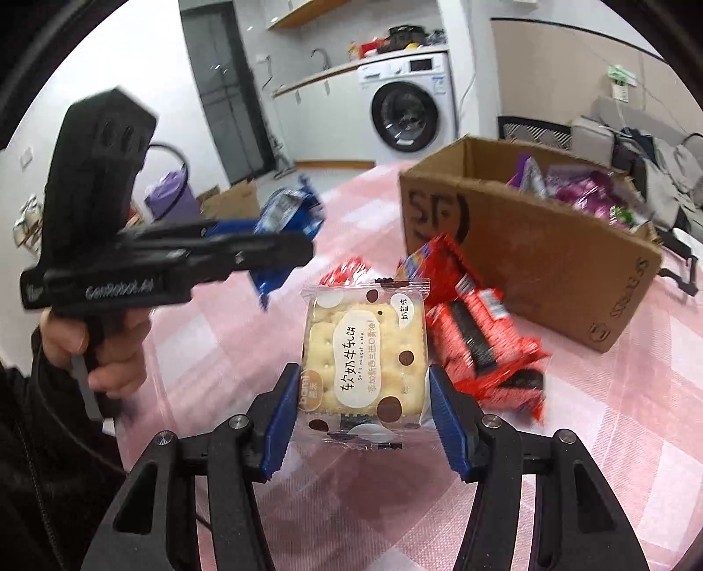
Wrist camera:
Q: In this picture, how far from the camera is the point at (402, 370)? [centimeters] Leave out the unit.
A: 11.1
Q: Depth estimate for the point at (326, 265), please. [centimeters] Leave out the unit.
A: 30.0
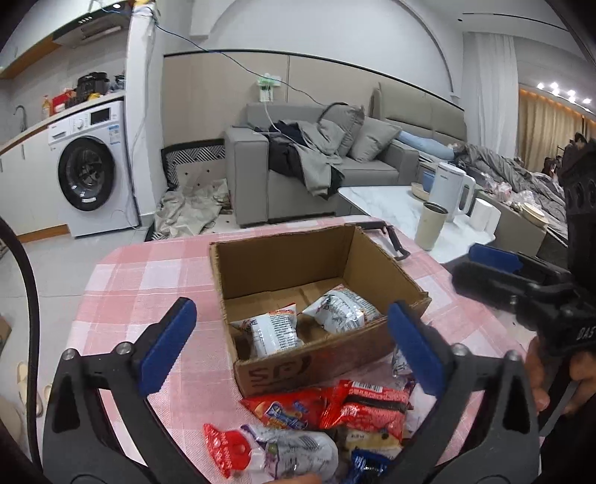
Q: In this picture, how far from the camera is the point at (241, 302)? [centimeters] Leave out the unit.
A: 37.0
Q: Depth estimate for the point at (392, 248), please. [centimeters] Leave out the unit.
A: 57.5
